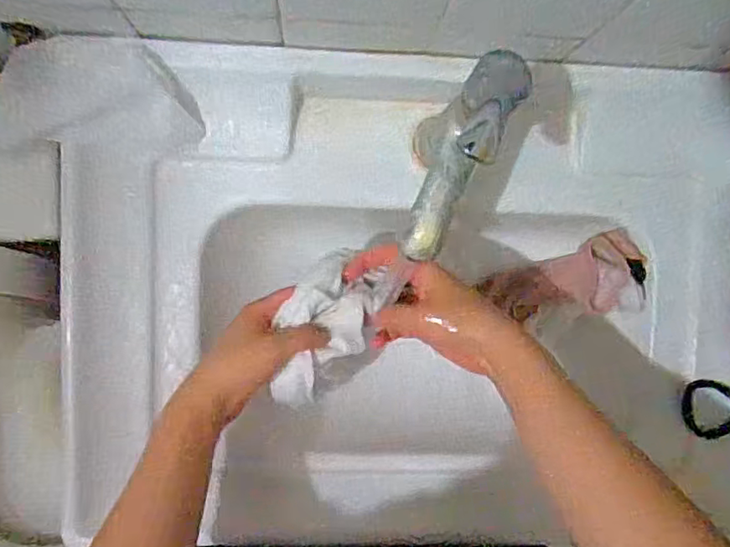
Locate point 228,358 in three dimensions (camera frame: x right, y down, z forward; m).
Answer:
(-0.098, 0.061, 0.410)

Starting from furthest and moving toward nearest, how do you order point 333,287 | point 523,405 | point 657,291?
point 657,291 → point 333,287 → point 523,405

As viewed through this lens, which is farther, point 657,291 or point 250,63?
point 657,291

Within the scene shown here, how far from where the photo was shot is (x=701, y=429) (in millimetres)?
508

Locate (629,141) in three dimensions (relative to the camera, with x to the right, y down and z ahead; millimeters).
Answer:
(221, -110, 487)

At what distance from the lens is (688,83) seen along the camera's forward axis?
0.453 metres

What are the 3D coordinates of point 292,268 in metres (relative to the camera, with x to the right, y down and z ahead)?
(-0.065, -0.004, 0.516)

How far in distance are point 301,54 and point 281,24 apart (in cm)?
2.6

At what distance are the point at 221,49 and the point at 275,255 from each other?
6.71 inches

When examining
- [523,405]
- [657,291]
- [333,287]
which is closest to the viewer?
[523,405]

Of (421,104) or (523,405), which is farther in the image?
(421,104)

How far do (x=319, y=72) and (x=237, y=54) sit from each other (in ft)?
0.210

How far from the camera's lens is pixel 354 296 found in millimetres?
454

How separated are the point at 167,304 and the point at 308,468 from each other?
0.183m

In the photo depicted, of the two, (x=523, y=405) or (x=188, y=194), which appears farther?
(x=188, y=194)

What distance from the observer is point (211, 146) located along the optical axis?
1.543 feet

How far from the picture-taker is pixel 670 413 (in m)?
0.516

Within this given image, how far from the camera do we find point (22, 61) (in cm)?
42.5

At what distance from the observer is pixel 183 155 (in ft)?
1.534

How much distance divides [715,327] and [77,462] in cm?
54.5

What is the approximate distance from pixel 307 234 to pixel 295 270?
0.110 feet

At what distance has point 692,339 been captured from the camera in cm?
51.0

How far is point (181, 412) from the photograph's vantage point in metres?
0.384
